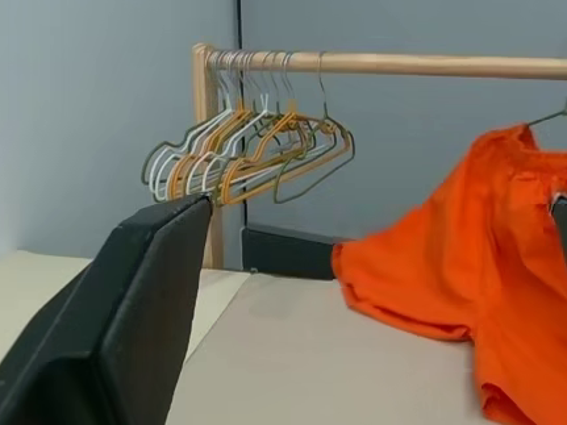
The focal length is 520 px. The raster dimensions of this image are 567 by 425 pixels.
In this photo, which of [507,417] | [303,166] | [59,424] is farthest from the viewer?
[303,166]

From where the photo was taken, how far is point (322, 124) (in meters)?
0.764

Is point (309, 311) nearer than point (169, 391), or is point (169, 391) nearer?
point (169, 391)

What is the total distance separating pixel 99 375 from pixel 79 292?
0.012 meters

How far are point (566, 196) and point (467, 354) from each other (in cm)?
50.4

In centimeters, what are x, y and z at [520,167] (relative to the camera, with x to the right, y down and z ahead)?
(27.0, -5.1, 56.8)

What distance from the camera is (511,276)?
0.562 metres

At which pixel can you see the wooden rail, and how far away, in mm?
(438, 65), 626 mm

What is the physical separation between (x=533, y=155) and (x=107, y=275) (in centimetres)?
57.2

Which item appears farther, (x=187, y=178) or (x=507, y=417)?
(x=187, y=178)

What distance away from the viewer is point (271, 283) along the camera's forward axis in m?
0.744

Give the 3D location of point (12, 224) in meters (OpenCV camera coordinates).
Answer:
(-0.408, 0.017, 0.816)

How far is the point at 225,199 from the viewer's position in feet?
2.103

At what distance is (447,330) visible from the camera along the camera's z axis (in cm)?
58.6

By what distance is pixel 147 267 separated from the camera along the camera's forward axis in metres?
0.076

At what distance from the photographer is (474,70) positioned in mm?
609

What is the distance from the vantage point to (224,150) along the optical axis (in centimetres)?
68.8

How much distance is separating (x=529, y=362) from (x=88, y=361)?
1.721 ft
